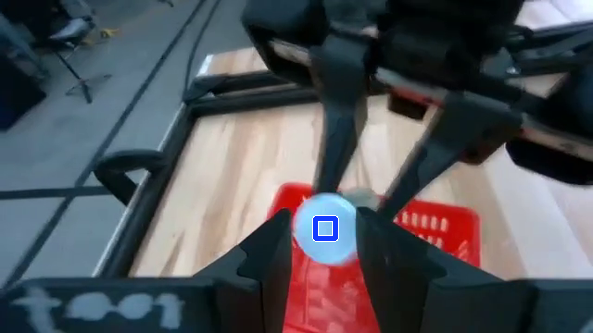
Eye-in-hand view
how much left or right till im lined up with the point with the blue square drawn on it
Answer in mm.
Left by 1 millimeter
